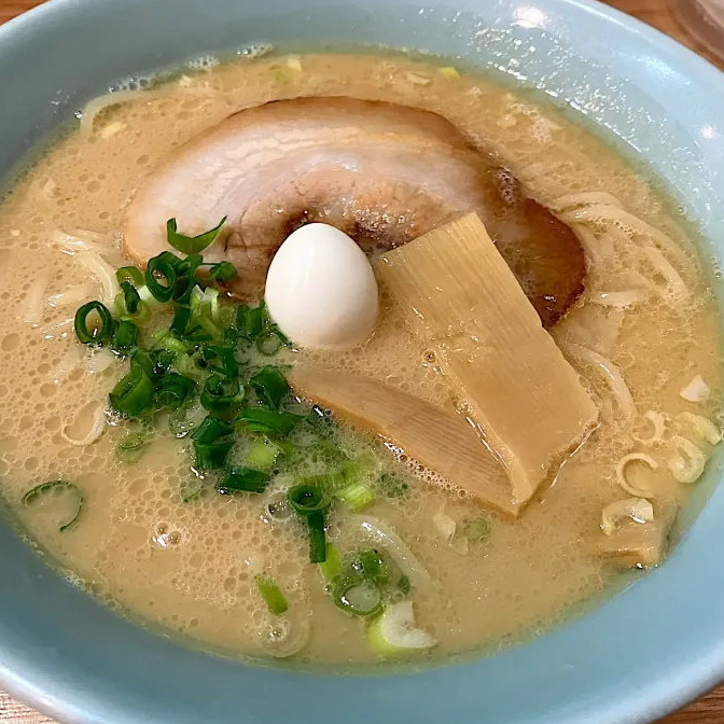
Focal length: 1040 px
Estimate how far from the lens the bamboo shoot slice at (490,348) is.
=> approx. 9.3 inches
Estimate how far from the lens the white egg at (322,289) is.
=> approx. 9.3 inches
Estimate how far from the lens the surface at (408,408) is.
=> approx. 9.2 inches
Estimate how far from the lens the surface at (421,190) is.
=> approx. 10.4 inches
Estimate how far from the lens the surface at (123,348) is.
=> approx. 9.7 inches
